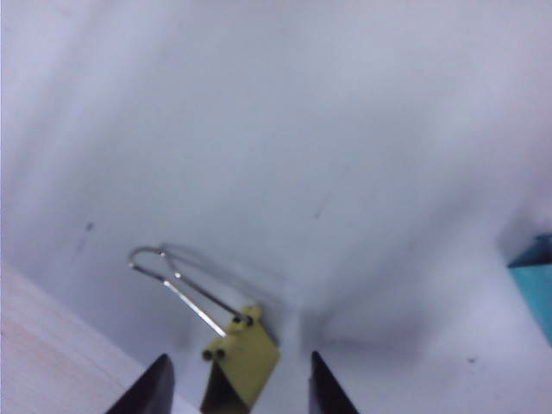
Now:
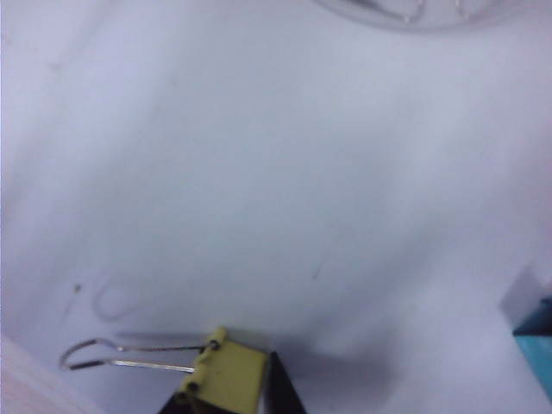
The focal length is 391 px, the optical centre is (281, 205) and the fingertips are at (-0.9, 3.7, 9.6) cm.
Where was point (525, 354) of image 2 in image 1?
[520, 285]
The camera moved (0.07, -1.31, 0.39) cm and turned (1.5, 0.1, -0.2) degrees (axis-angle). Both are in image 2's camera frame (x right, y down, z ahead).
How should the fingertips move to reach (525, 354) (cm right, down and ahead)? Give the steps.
Same point in image 1: (520, 285)
Lens distortion: small
Corrected for the turn = (520, 285) rotated by (-1.5, -0.1, 0.2) degrees = (520, 296)
Parallax in y = 296 - 354 = -58 px
Pixels from centre = 296 - 205 = 91 px
Depth = (focal length * move down - pixels from centre * move ahead) / parallax = (391 * (-1.31) - 91 * 0.39) / (-58) = (-512.21 - 35.49) / (-58) = -547.7 / (-58) = 9.4 cm
Right of the camera = (x - centre x) * depth / focal length = (525 - 281) * 9.4 / 391 = 5.9 cm
Down from the camera = (y - centre y) * depth / focal length = (354 - 205) * 9.4 / 391 = 3.6 cm
Offset = (right, down, depth) - fingertips = (5.9, 3.6, 9.4) - (-0.9, 3.7, 9.6) = (6.8, -0.1, -0.2) cm
Would the fingertips close on that exact spot? no
